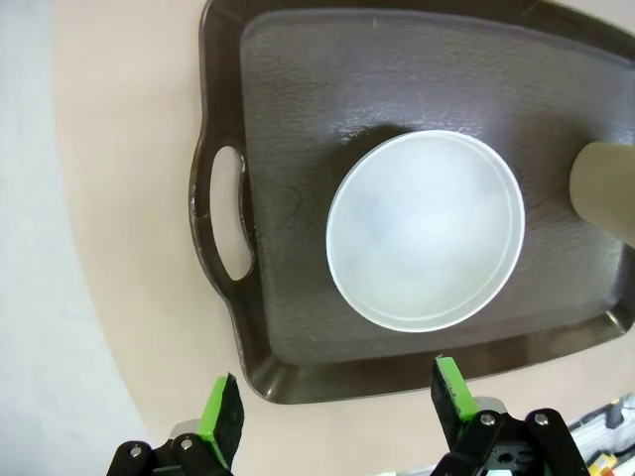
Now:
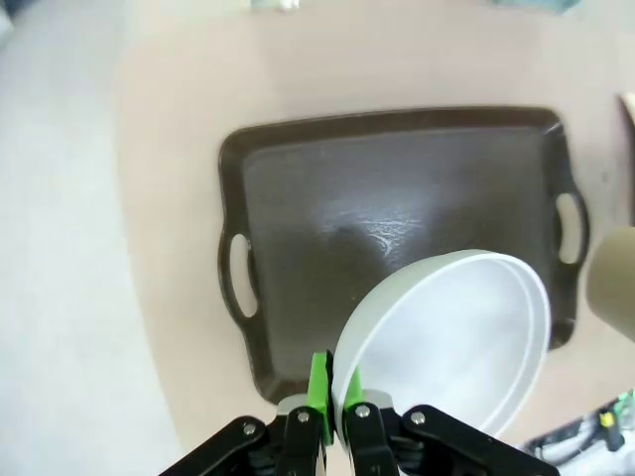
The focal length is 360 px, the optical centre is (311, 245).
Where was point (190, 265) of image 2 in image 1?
[144, 195]
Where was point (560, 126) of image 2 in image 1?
out of view
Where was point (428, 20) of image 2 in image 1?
out of view
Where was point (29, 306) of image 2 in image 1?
out of view
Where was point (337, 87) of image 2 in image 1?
out of view
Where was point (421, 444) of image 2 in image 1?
on the gripper
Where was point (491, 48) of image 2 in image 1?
out of view
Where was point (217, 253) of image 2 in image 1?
[189, 176]
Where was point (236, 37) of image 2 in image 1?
out of view
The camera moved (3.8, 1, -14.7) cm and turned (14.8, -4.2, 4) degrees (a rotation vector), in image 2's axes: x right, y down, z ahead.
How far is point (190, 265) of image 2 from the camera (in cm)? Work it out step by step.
Same point in image 1: (144, 195)
Lens distortion: too large to triangulate
Depth ≈ 36.6 cm
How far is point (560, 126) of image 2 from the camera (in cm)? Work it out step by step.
Same point in image 1: out of view, so can't triangulate
Depth ≈ 40.8 cm
